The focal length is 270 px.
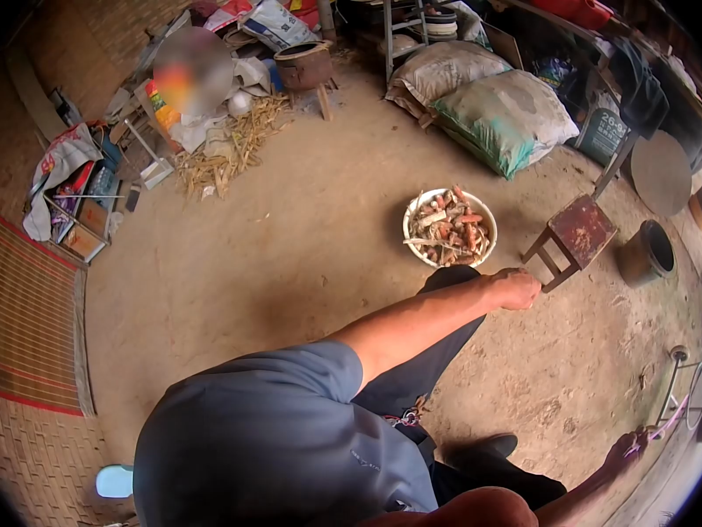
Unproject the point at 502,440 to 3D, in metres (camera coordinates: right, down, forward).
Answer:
(0.522, 0.600, 0.665)

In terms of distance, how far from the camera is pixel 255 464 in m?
0.139

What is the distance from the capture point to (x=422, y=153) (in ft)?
4.112

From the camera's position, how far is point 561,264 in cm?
89.4

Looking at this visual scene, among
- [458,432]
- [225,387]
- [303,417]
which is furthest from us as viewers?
[458,432]

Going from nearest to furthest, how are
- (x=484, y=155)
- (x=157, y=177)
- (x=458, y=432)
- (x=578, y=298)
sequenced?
(x=458, y=432)
(x=578, y=298)
(x=484, y=155)
(x=157, y=177)

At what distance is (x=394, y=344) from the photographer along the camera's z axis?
1.197ft

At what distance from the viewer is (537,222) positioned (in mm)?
983

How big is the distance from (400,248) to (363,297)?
241 millimetres

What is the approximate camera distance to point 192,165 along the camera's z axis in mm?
1475

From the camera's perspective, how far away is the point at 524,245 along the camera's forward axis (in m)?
0.956

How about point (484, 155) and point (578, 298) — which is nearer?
point (578, 298)

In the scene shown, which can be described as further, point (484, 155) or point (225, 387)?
point (484, 155)

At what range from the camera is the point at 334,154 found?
52.46 inches

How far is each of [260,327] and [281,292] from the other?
0.554ft

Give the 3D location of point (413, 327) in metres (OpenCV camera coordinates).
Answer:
(0.090, 0.090, 0.371)

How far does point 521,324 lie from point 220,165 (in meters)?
1.754

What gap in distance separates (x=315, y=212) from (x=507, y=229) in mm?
851

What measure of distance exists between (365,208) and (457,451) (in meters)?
1.028

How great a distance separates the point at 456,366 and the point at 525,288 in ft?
1.810

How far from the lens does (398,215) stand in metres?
1.133

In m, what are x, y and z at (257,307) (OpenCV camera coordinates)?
(-0.382, 0.178, 1.046)
